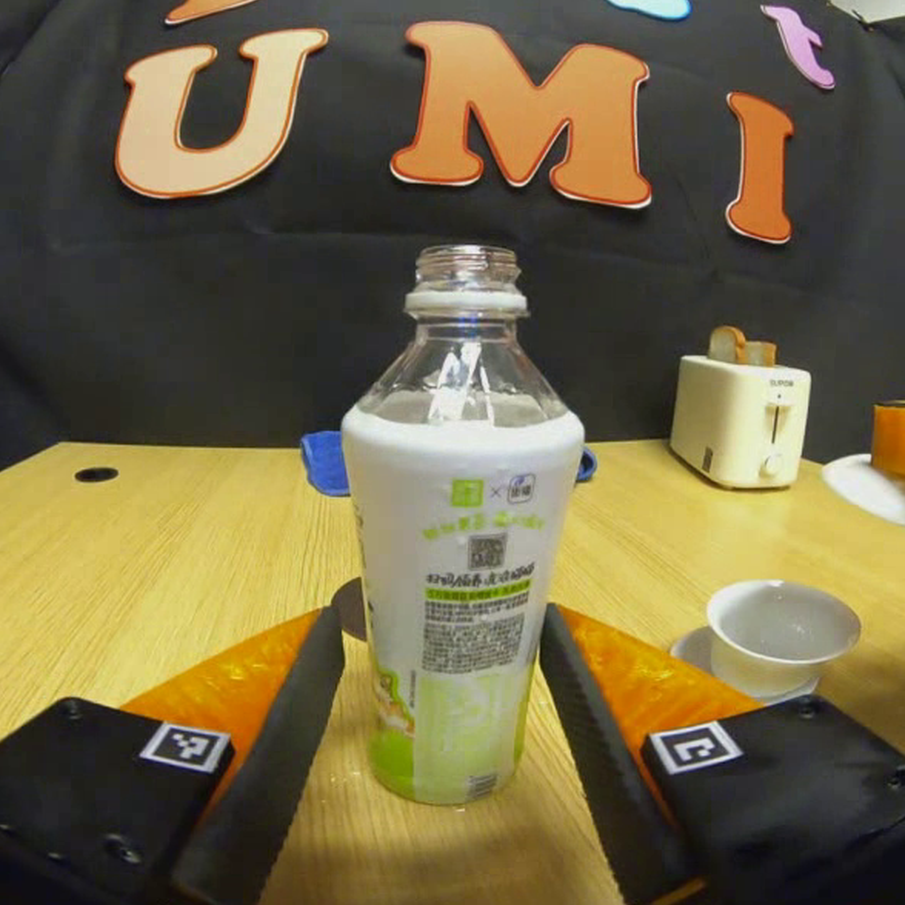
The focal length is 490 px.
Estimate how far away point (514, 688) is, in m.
0.115
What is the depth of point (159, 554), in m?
0.320
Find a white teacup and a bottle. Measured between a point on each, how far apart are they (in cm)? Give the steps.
White teacup: pixel (785, 627), depth ≈ 17.2 cm
Bottle: pixel (464, 434), depth ≈ 9.5 cm
Difference in the image plane ≈ 20.2 cm
Depth difference = 17.2 - 9.5 = 7.7 cm
Straight-line distance = √(difference in the image plane² + depth difference²) = √(20.2² + 7.7²) = 21.6 cm
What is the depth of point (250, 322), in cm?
59.4
